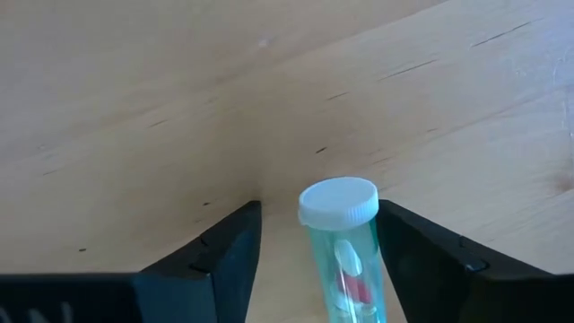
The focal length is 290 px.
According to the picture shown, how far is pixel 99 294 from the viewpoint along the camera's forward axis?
0.120 feet

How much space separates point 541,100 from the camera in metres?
0.116

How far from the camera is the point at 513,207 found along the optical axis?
12.7cm

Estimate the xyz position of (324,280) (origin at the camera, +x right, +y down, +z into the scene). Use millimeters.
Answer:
(13, 45, 111)

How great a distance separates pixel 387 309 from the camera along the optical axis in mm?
129

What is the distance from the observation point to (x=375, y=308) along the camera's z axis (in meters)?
0.111

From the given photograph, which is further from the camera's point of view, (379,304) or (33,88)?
(379,304)

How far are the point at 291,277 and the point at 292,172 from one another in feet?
0.146

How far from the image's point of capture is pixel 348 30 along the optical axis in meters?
0.098

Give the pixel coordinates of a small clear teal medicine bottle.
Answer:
(341,251)

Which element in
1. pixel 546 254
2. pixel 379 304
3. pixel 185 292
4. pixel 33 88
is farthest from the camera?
pixel 546 254

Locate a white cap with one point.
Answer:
(338,201)

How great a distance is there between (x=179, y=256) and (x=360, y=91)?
7.9 cm

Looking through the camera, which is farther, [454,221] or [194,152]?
[454,221]

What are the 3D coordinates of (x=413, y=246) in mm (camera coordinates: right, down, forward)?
(32, 21, 75)

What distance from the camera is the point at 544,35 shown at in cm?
11.0

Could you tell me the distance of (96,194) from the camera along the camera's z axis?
0.099 metres

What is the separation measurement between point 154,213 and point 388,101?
0.094 meters

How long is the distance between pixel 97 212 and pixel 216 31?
0.074 meters
